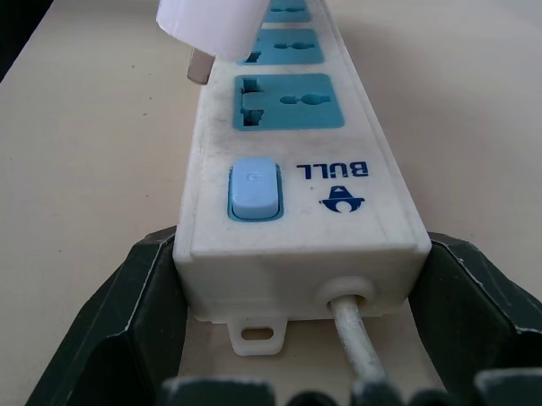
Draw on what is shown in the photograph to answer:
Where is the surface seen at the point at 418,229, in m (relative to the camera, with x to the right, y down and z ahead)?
(0.031, 0.006, 0.076)

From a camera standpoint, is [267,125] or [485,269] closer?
[485,269]

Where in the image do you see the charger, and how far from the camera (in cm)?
(213, 16), 6.8 cm

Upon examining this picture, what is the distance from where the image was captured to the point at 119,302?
6.1 centimetres

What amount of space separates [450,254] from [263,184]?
4.2 cm

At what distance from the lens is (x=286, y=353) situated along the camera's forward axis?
0.096 m

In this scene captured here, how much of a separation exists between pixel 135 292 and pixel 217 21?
0.054 meters

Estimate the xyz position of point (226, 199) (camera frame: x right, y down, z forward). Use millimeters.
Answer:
(-10, -1, 81)

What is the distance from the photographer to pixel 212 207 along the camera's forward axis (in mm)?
79

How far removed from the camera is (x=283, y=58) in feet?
0.412

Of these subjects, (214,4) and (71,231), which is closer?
(214,4)

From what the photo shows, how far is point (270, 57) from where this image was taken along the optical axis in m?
0.125

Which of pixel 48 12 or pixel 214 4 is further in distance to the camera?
pixel 48 12

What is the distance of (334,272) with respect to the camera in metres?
0.078

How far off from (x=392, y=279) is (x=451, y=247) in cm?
1.4

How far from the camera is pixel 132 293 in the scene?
2.48 inches

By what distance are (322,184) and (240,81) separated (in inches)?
2.01

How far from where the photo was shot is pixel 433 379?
92 mm
